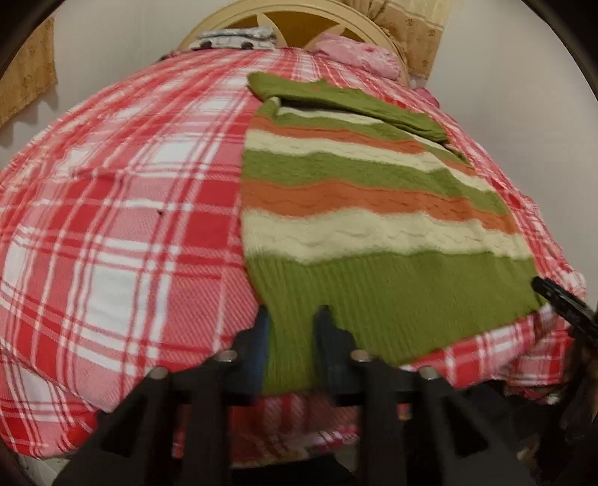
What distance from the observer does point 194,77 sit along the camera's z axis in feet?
1.218

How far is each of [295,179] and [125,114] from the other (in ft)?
1.094

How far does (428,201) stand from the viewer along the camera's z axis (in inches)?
7.02

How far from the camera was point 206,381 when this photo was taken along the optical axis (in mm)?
64

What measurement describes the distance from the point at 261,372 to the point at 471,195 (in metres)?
0.303

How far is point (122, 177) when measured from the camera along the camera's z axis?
149 millimetres

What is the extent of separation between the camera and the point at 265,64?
570mm

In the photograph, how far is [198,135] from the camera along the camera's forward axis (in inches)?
8.11

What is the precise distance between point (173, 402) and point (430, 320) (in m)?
0.141

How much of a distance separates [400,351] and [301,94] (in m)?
0.335

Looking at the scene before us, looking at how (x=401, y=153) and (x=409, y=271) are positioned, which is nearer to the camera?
(x=409, y=271)

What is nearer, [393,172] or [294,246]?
[294,246]

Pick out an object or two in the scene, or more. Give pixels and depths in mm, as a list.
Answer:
- red plaid bed cover (112,224): 124 mm
- knit sweater (358,209): 153 mm

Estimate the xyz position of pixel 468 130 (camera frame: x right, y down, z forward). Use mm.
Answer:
(1565, -1109, 1343)

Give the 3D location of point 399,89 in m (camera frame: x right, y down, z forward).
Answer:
(0.504, -0.784, 0.776)

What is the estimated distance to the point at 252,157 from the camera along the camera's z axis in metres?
0.181

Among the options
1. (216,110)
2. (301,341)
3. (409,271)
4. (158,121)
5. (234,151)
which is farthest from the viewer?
(216,110)

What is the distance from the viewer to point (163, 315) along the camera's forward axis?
105 mm
